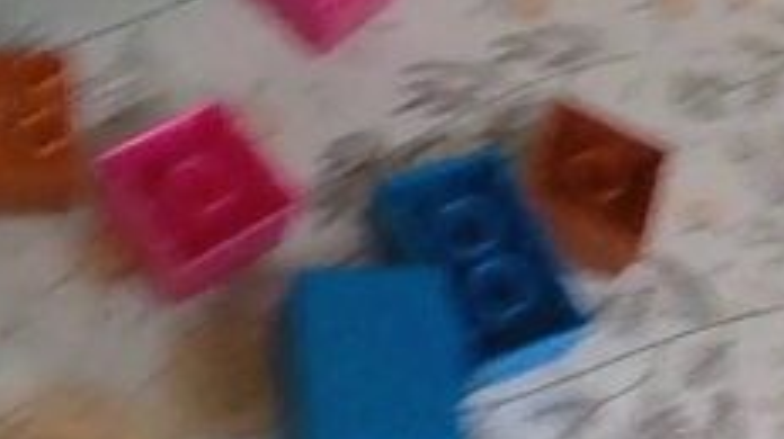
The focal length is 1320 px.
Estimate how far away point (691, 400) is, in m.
0.31
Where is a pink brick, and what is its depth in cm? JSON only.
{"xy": [197, 194], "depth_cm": 28.1}
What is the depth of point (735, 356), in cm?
32.3
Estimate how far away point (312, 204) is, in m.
0.31
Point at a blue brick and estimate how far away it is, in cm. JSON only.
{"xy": [370, 383], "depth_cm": 25.5}
